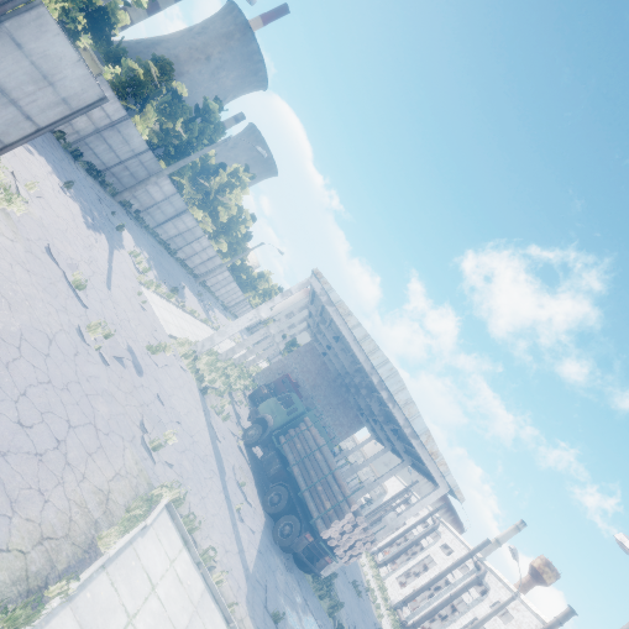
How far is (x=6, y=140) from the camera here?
395 inches

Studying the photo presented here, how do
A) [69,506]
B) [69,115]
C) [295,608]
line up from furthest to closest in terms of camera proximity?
[295,608] > [69,115] > [69,506]

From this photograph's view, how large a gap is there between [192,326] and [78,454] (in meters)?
19.5

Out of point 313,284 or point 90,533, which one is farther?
point 313,284

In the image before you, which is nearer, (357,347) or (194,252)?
(357,347)

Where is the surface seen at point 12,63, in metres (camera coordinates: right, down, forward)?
(-6.55, -5.45, 8.56)

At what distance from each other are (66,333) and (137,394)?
2.85 m

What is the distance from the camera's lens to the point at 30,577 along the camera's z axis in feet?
16.5

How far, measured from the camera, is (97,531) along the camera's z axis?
6648mm

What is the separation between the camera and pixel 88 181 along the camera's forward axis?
21.8m

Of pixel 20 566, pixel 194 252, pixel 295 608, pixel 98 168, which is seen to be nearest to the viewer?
pixel 20 566

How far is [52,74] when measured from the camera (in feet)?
30.3

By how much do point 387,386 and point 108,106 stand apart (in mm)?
20946

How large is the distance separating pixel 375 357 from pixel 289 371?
21.8 meters

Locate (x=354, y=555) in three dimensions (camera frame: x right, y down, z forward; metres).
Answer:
(1.67, 10.21, 16.76)

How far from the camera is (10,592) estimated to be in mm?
4676

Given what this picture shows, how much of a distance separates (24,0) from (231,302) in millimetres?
59980

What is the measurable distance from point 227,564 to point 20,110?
12.7 m

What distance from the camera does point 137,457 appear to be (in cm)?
940

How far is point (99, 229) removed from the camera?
59.6ft

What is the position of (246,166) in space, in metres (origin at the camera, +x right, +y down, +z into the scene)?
(-7.24, -15.77, 42.02)

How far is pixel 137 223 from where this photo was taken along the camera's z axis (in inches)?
1174
